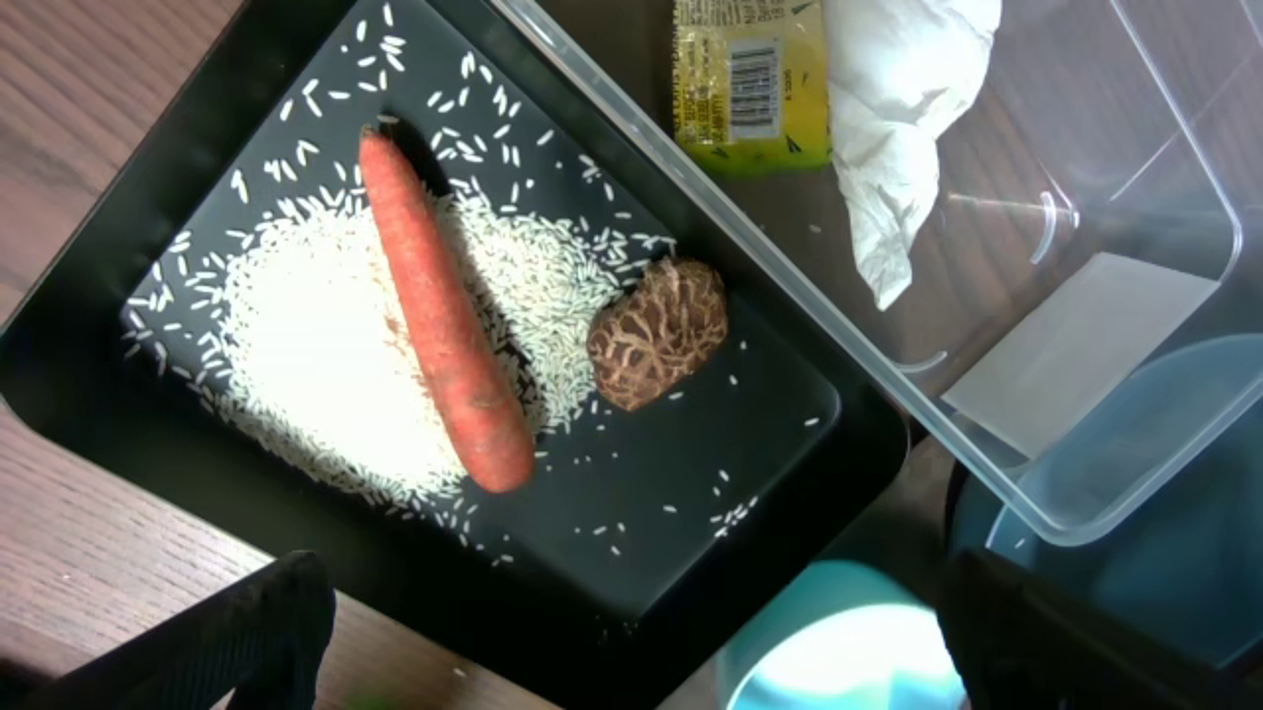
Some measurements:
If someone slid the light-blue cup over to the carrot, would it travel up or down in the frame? up
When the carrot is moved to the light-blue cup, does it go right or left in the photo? right
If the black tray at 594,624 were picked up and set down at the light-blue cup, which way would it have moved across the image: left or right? right
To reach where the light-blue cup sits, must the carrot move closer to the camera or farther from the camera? farther
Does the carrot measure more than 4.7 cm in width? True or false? False
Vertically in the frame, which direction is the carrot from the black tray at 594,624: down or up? up
